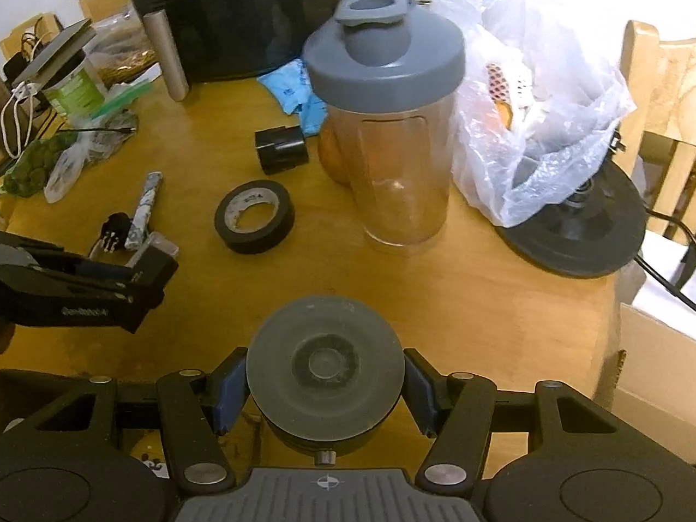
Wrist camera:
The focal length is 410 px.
Query: Does the black tape roll at (257,240) measure wider than 120mm across? (yes/no)
Result: no
Query: What's the minimum gripper opening that fits around the grey round disc at (324,363)? Reply in plain English.
Result: For the grey round disc at (324,363), the width is 48mm.
Query: How far back from the lens is the grey round disc at (324,363)? Reply in plain English.
Result: The grey round disc at (324,363) lies at roughly 124mm from the camera.
